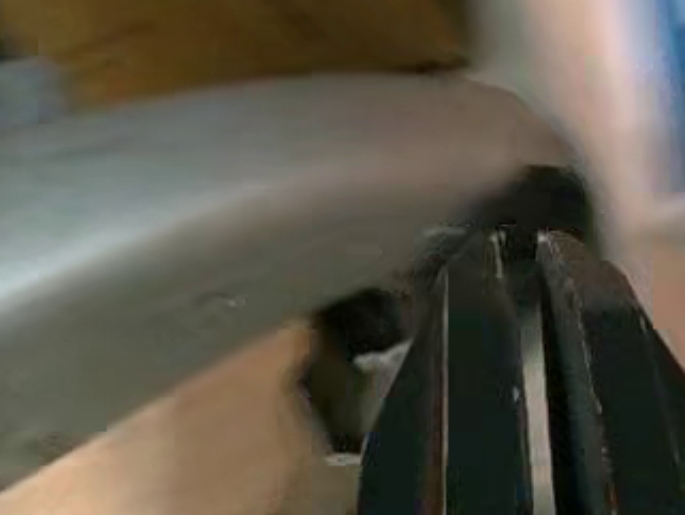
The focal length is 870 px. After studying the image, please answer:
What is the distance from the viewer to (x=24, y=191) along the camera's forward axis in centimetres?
22.0

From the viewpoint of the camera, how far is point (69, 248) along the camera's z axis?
0.702 feet

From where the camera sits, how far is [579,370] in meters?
0.08

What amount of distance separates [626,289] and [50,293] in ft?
0.52

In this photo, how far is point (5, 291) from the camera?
0.682ft

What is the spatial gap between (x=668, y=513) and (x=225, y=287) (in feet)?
0.62

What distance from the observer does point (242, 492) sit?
809 millimetres

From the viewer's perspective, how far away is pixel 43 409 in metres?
0.24

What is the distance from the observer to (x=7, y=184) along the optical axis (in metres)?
0.22

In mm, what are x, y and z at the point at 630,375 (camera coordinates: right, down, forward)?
(25, 10, 75)

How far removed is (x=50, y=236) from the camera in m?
0.21

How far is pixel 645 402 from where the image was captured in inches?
2.87

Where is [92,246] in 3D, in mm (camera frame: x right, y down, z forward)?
(-59, -3, 215)

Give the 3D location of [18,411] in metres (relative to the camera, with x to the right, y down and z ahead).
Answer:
(-0.080, 0.037, 0.233)
